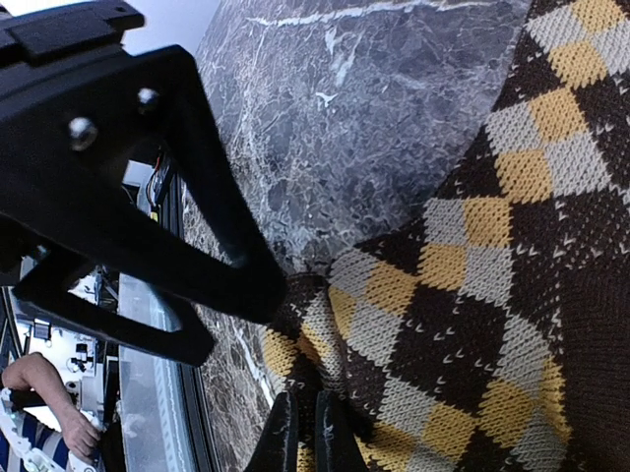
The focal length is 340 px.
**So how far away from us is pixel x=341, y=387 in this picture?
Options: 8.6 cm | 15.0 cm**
8.6 cm

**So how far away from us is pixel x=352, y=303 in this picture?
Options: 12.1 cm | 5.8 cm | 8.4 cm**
8.4 cm

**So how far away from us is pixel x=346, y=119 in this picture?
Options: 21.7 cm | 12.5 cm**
12.5 cm

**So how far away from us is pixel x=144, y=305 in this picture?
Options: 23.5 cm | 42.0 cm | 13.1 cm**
42.0 cm

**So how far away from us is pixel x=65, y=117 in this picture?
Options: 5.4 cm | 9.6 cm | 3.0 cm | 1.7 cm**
5.4 cm

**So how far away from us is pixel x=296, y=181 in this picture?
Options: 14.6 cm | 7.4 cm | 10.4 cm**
14.6 cm

